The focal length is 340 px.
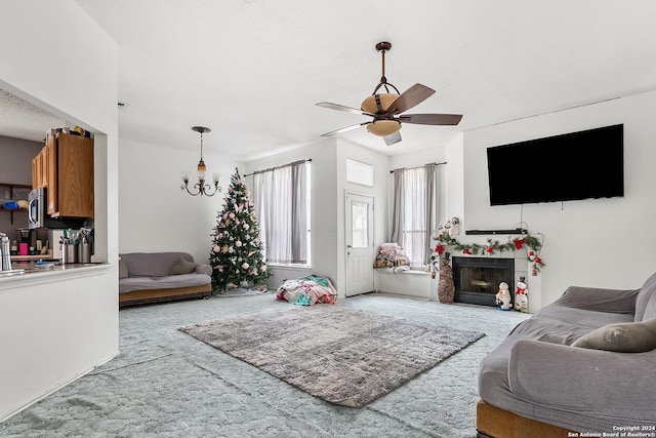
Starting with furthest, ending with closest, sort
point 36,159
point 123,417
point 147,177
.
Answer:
point 147,177 > point 36,159 > point 123,417

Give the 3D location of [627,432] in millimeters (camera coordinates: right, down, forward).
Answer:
(1130, 803, 1291)

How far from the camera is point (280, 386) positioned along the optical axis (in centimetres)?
260

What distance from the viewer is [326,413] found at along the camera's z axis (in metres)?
2.19

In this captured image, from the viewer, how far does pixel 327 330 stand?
4113 mm

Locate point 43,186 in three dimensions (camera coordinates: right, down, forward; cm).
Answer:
(-271, -31, 327)

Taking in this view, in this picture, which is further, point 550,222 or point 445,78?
point 550,222

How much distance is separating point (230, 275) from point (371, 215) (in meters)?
3.11

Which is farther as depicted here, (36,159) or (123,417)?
(36,159)

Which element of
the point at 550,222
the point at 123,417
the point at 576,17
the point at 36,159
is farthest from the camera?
the point at 550,222

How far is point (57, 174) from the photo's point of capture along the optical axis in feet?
10.2

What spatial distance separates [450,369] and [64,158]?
12.8 ft

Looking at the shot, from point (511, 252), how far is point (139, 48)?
5.65 m

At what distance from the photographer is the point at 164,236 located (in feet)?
22.7

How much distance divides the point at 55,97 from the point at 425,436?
3.39 metres

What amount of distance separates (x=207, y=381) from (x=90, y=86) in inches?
105

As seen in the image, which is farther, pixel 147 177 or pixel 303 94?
pixel 147 177

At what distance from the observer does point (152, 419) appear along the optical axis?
83.4 inches

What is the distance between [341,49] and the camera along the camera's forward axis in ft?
11.1

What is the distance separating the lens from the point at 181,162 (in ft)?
23.7

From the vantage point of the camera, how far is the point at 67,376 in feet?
8.57

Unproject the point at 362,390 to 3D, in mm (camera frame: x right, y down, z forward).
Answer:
(249, 1243, 2488)

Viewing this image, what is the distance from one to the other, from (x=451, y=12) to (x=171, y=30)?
244 cm
